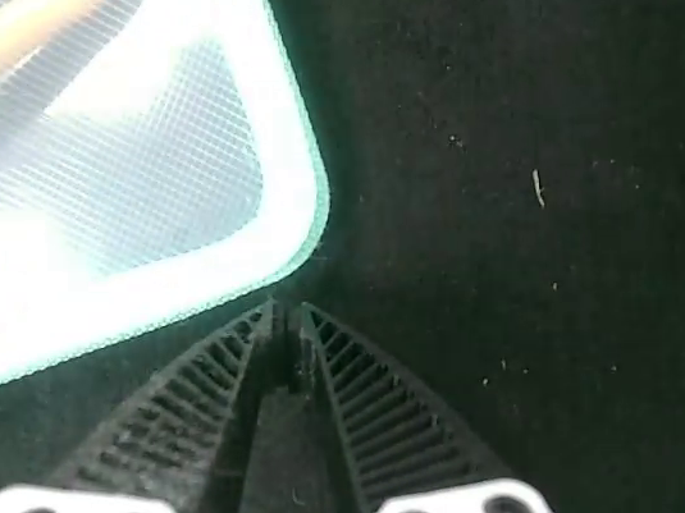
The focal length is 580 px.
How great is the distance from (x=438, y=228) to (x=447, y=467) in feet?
0.217

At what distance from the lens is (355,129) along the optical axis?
0.469 ft

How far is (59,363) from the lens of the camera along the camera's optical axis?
0.142 meters

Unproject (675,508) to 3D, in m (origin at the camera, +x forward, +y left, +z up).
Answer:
(0.143, -0.082, -0.062)

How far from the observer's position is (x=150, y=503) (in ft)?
0.258

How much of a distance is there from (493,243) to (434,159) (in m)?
0.025

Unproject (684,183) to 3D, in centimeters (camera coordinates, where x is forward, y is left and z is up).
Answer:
(14.6, -8.7, 1.9)

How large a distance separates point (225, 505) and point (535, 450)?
0.082 metres

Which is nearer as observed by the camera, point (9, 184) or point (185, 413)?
point (185, 413)

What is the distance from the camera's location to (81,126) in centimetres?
14.5

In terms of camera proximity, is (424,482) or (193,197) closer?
(424,482)

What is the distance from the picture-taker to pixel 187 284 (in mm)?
139

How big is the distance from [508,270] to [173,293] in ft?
0.268

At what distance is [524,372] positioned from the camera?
143mm

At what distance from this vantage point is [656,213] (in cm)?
14.6

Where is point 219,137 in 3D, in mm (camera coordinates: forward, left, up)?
(145, 31, 30)

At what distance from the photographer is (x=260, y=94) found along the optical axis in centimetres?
14.3

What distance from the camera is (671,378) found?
0.144m

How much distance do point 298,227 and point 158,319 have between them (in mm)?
40

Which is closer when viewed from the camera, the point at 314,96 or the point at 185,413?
the point at 185,413
